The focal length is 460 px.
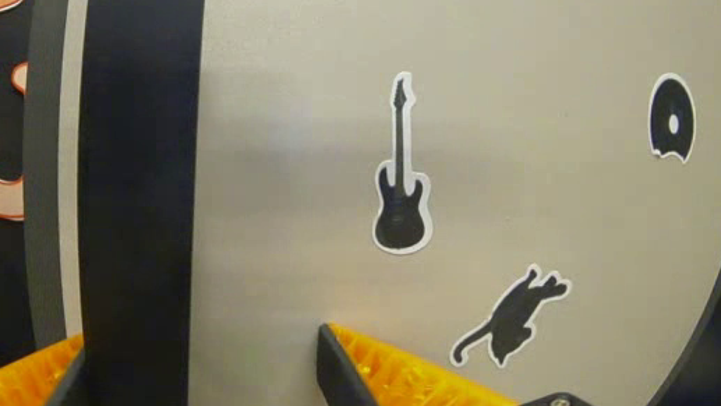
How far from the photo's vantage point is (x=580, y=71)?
0.16 metres

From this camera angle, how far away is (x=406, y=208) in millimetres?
157

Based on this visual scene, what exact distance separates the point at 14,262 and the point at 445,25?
810mm

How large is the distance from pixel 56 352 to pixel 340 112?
0.12 metres

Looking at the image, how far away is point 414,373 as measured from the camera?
0.13m

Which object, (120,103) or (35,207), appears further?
(35,207)

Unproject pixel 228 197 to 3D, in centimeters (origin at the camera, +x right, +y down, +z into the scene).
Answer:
(-4.2, -0.2, 14.2)

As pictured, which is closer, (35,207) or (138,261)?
(138,261)

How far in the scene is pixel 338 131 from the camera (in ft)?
0.48

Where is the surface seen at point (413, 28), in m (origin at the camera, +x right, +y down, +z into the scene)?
(0.021, -0.065, 0.145)

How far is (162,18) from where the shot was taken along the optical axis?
0.09m

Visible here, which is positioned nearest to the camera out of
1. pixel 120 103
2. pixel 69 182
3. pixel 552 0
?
pixel 120 103

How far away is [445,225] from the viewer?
16.2 cm

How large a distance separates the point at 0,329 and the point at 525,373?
89.9 centimetres

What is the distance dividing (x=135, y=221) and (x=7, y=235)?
746mm

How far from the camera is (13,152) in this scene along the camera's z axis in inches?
23.00

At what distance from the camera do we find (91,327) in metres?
0.11

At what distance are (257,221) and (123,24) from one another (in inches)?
3.23

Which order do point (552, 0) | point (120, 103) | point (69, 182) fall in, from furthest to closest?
point (552, 0)
point (69, 182)
point (120, 103)

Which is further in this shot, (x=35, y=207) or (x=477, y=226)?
(x=477, y=226)

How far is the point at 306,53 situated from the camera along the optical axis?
0.453 feet

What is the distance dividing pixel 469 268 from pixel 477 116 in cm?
6.2

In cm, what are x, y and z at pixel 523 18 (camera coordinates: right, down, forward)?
(6.7, -7.4, 15.3)
